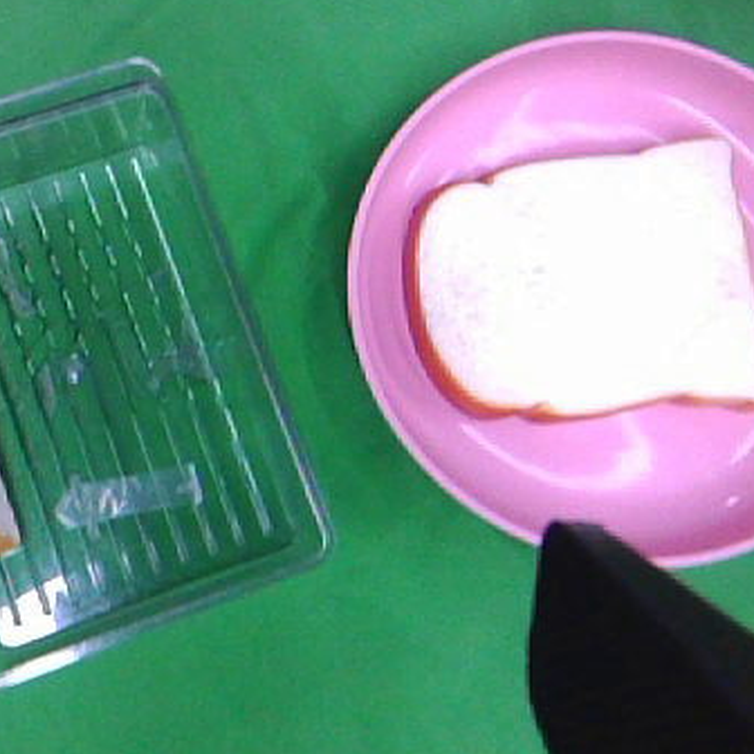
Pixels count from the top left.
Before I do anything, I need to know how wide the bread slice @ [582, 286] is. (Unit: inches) 5.2 in
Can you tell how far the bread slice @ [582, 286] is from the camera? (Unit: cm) 42.3 cm
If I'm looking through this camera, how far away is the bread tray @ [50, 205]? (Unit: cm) 44.3 cm
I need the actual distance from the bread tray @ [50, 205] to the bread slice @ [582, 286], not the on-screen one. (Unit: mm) 209 mm
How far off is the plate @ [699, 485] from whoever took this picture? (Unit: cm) 42.8 cm
